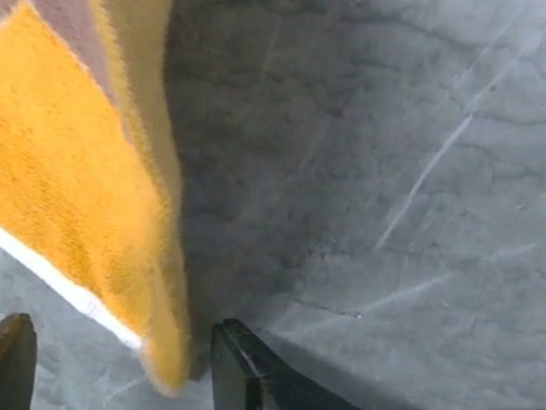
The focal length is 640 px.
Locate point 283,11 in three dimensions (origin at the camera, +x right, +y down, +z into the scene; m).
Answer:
(0.001, -0.041, 0.142)

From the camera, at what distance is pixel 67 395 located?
7.07 inches

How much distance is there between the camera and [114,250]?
0.159 meters

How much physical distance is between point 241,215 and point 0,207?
0.236 ft

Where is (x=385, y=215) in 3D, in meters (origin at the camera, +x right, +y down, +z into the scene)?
(0.022, 0.002, 0.140)

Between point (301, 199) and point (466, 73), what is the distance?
4.0cm

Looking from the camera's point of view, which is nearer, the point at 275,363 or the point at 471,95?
the point at 275,363

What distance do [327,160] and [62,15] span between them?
0.220ft

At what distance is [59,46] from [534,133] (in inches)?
3.94

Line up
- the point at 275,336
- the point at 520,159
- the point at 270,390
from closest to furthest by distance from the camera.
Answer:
the point at 270,390
the point at 520,159
the point at 275,336

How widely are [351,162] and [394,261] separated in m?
0.023

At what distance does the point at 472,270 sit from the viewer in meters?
0.136

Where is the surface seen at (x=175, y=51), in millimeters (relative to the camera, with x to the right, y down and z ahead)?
(-23, -36, 151)

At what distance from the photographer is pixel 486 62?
0.427 feet

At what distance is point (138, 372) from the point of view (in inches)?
6.66

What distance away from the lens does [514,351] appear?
0.444 ft

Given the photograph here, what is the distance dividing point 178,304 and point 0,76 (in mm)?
77

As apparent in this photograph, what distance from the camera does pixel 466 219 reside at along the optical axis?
135 mm

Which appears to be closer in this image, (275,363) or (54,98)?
(275,363)

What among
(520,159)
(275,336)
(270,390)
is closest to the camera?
(270,390)

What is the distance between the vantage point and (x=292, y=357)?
152mm

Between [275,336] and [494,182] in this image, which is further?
[275,336]

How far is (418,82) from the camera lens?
0.135 meters
